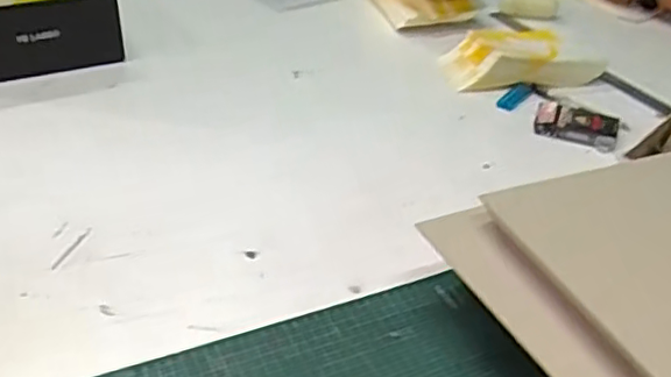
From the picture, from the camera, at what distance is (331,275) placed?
66.3cm

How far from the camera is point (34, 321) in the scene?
60.6cm

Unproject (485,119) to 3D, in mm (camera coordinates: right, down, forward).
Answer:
(196, -91, 915)

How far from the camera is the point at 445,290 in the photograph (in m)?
0.645

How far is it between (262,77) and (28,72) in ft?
1.153

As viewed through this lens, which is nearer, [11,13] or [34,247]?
[34,247]

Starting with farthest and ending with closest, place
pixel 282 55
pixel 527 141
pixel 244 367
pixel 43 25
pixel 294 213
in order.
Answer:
pixel 282 55
pixel 43 25
pixel 527 141
pixel 294 213
pixel 244 367

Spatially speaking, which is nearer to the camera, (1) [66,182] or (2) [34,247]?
(2) [34,247]

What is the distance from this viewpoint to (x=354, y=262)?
2.224 ft

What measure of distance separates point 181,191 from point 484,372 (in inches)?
15.79

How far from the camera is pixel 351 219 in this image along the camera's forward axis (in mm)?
738

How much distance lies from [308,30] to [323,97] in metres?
0.215

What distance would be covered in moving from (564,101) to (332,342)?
52.1 cm

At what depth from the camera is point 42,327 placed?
1.965 ft

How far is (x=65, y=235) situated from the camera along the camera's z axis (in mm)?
698

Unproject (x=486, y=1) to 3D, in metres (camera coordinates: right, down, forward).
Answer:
(0.248, -0.307, 1.150)

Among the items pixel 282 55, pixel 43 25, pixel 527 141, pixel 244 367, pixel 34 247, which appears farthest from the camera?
pixel 282 55

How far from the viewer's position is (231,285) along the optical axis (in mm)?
648

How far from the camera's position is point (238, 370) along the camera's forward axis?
566mm

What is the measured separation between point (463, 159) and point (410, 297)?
0.250 metres

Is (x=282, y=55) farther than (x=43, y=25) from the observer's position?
Yes

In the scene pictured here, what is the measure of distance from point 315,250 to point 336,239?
0.029m

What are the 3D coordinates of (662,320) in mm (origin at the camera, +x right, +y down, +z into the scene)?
(242, 98, 519)
